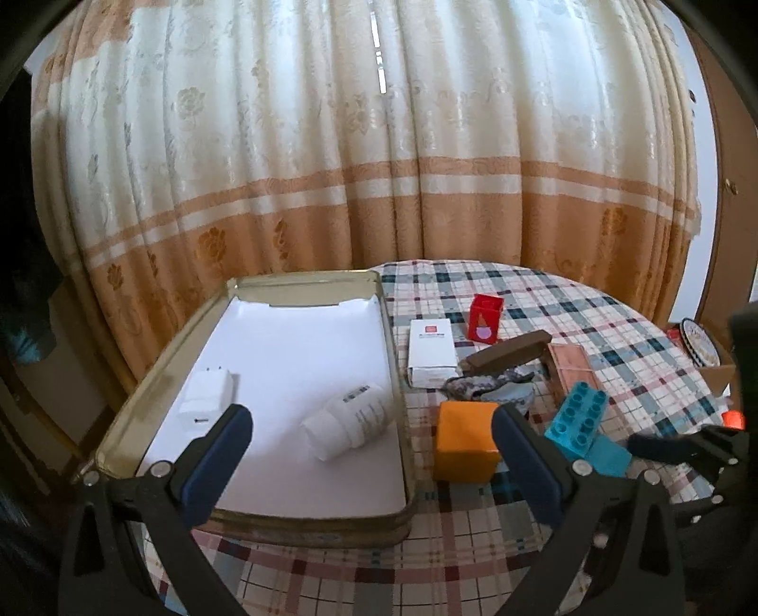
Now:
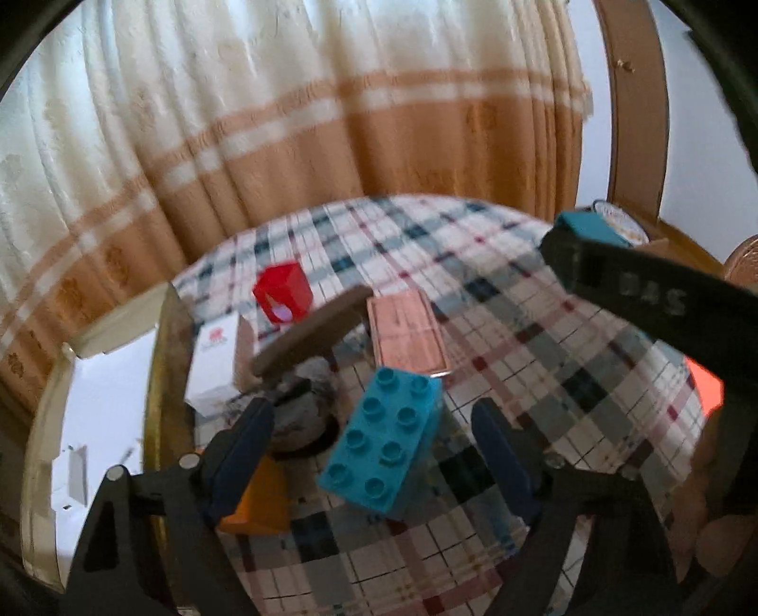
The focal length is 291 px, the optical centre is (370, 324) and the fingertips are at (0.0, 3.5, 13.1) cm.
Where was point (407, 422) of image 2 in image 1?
[596, 411]
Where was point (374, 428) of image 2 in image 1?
[577, 411]
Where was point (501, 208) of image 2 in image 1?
[626, 306]
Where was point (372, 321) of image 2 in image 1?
[553, 356]
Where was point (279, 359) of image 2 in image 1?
[495, 361]
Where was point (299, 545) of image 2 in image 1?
[494, 493]
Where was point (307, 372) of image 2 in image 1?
[525, 371]
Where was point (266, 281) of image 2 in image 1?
[480, 303]
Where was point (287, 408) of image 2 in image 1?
[509, 389]
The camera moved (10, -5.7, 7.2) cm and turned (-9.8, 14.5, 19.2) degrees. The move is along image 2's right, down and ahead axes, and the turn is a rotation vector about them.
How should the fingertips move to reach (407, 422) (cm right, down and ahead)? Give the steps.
In image 1: (596, 411)
Lens distortion: noticeable, but triangulation still works here
With the camera's turn undone = (596, 411) rotated by (9.8, -14.5, -19.2) degrees = (500, 296)
Parallax in y = 296 − 422 = -126 px
Pixels from centre = 296 − 324 = -28 px
Depth = (focal length × move down − pixels from centre × move ahead) / parallax = (291 × (-5.7) − (-28) × 7.2) / (-126) = (-1658.7 − (-201.6)) / (-126) = -1457.1 / (-126) = 11.6 cm
Right of the camera ≈ 1.5 cm
Down from the camera ≈ 4.1 cm
Offset = (right, down, depth) − fingertips = (1.5, 4.1, 11.6) − (0.0, 3.5, 13.1) = (1.5, 0.6, -1.5) cm
Between the fingers? yes
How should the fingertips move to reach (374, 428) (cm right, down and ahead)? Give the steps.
In image 1: (577, 411)
Lens distortion: noticeable, but triangulation still works here
With the camera's turn undone = (577, 411) rotated by (9.8, -14.5, -19.2) degrees = (486, 301)
Parallax in y = 301 − 428 = -127 px
Pixels from centre = 301 − 324 = -23 px
Depth = (focal length × move down − pixels from centre × move ahead) / parallax = (291 × (-5.7) − (-23) × 7.2) / (-127) = (-1658.7 − (-165.6)) / (-127) = -1493.1 / (-127) = 11.8 cm
Right of the camera ≈ 0.2 cm
Down from the camera ≈ 4.4 cm
Offset = (right, down, depth) − fingertips = (0.2, 4.4, 11.8) − (0.0, 3.5, 13.1) = (0.2, 0.9, -1.3) cm
Between the fingers? yes
